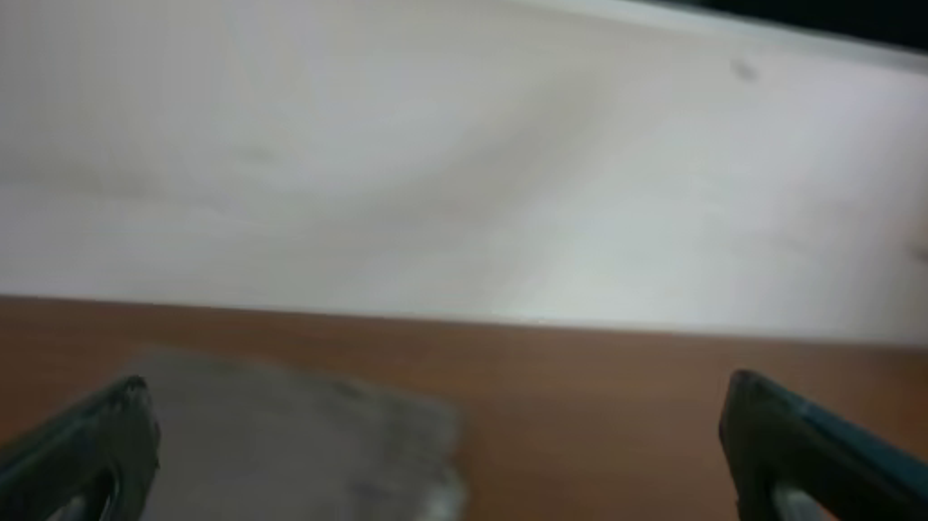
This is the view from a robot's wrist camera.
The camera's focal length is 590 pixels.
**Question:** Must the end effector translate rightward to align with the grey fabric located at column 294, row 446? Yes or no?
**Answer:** No.

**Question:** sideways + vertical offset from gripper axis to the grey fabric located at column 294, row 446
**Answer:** 11.0 centimetres left, then 28.2 centimetres down.

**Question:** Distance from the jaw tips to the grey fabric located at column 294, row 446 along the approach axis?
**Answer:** 23.5 centimetres.

